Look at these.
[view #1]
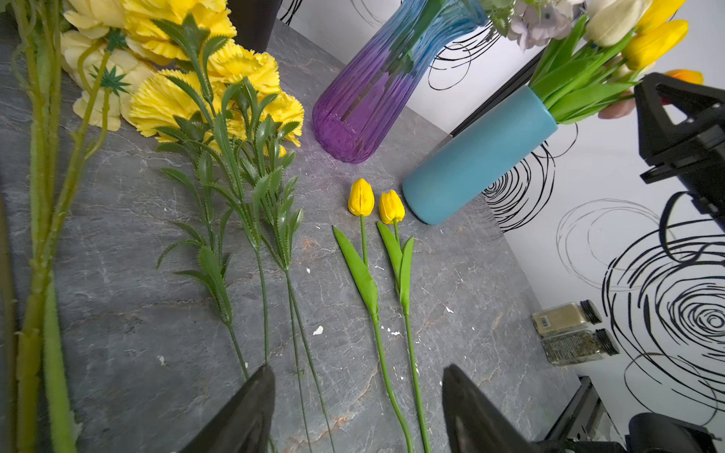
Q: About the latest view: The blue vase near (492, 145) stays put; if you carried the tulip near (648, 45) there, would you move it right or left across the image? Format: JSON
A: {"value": "left"}
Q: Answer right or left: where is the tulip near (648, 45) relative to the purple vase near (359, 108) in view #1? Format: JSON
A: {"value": "right"}
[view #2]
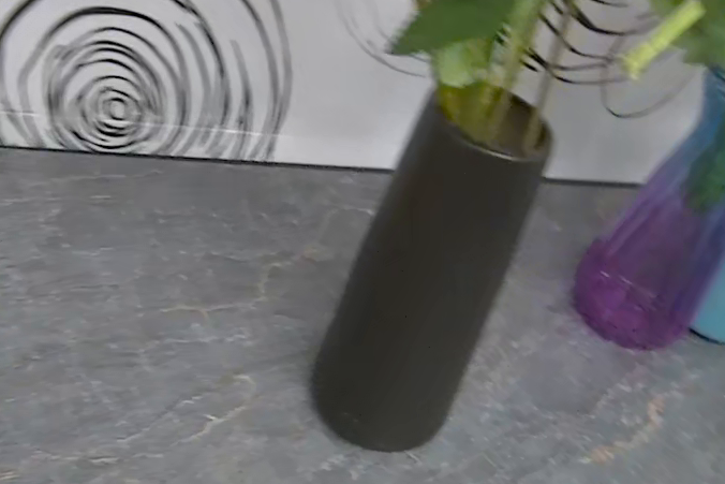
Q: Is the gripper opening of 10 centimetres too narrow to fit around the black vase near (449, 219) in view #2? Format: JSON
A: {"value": false}
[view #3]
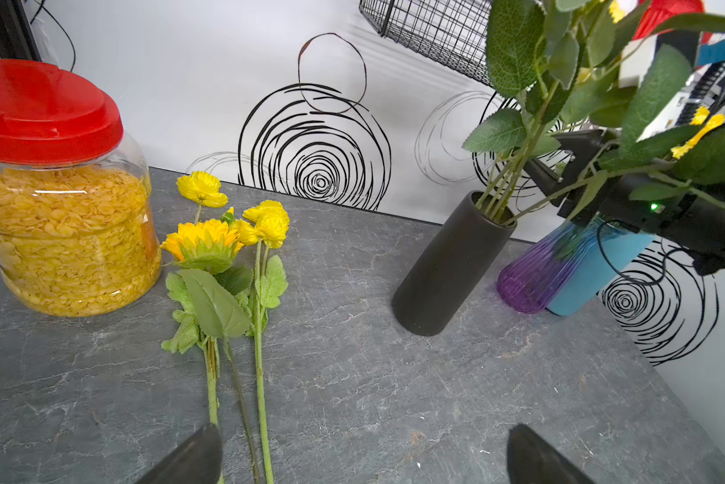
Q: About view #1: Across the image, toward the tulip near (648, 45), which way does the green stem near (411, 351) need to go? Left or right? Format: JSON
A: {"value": "right"}
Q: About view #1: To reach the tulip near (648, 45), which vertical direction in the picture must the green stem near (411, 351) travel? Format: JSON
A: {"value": "up"}
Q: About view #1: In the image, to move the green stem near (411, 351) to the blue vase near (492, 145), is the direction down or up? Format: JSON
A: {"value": "up"}
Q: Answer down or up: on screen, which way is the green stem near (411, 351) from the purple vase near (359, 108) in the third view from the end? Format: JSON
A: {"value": "down"}
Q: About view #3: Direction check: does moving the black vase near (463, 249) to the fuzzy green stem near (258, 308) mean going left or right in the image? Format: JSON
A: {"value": "left"}
